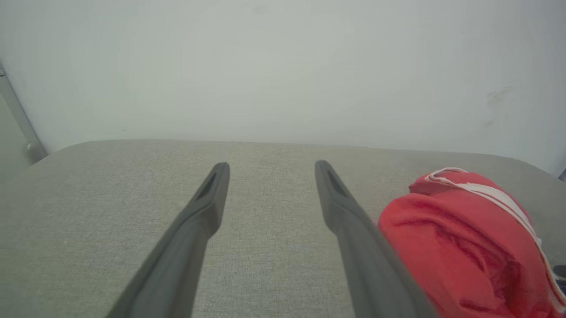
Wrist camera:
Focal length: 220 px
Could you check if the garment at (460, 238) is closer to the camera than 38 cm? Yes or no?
Yes

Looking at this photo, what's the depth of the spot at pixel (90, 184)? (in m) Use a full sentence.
The depth of the spot at pixel (90, 184) is 0.306 m.

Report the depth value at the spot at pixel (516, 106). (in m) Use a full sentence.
From the viewpoint of this photo, the spot at pixel (516, 106) is 0.649 m away.

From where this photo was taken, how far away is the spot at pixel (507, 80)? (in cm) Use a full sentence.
The spot at pixel (507, 80) sits 60.6 cm from the camera.

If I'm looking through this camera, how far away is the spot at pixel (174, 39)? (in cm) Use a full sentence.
The spot at pixel (174, 39) appears at a camera distance of 50.7 cm.

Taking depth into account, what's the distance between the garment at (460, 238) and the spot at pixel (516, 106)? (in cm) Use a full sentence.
The vector from the garment at (460, 238) to the spot at pixel (516, 106) has a length of 80.7 cm.

